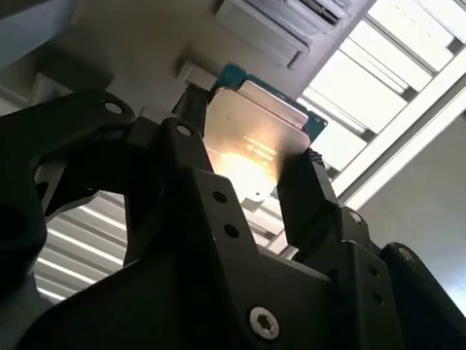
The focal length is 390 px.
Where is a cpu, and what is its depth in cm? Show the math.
Position in the image: (254, 136)
Edge pixels: (208, 100), (282, 161)
Span in pixels = √((282 − 208)² + (161 − 100)²) = 96 px
Real span ≈ 3.5 cm
Distance = focal length × real span ÷ span in pixels = 390 × 3.5 ÷ 96 = 14.2 cm
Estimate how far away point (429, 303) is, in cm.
9.5
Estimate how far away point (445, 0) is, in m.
0.232
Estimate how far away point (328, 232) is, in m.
0.114
